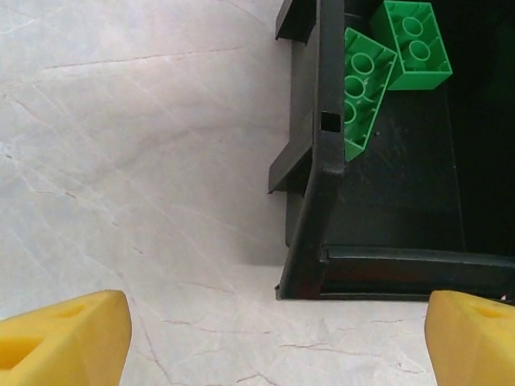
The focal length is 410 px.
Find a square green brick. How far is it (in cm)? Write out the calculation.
Location: (405, 26)
Edge pixels: (397, 1), (423, 89)
Size in the image = √((423 - 397)² + (89 - 1)²) = 92 px
Physical size ≈ 5.2 cm
Distance from the camera = focal length × physical size / size in the image = 410 × 5.2 / 92 = 23.2 cm
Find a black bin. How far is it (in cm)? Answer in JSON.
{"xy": [477, 186], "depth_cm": 21.7}
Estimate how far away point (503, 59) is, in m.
0.208
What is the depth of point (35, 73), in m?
0.198
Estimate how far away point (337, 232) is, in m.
0.206
